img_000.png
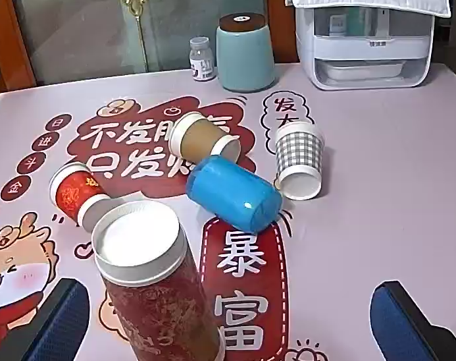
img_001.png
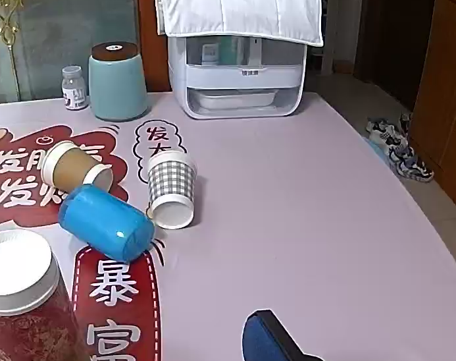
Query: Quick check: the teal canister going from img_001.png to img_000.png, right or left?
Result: right
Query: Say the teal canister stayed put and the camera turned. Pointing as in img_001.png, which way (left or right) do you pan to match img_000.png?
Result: left
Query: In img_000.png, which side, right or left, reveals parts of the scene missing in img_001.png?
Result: left
